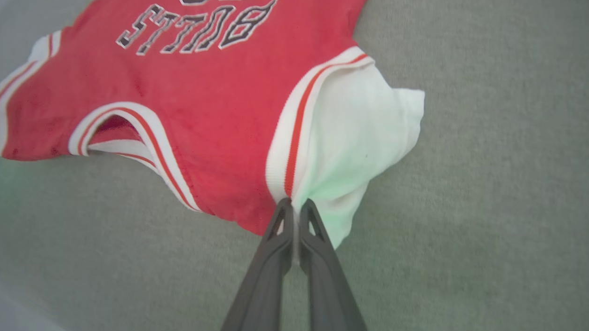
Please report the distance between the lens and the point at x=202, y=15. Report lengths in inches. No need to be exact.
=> Roughly 9 in.
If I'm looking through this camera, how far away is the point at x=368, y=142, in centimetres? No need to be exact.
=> Roughly 13 cm.
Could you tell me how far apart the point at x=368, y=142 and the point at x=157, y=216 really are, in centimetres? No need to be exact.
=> Roughly 18 cm.
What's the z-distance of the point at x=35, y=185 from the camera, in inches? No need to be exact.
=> Roughly 9 in.
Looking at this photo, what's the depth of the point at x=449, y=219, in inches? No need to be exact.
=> Roughly 6 in.
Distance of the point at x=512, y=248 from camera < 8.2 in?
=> Yes.
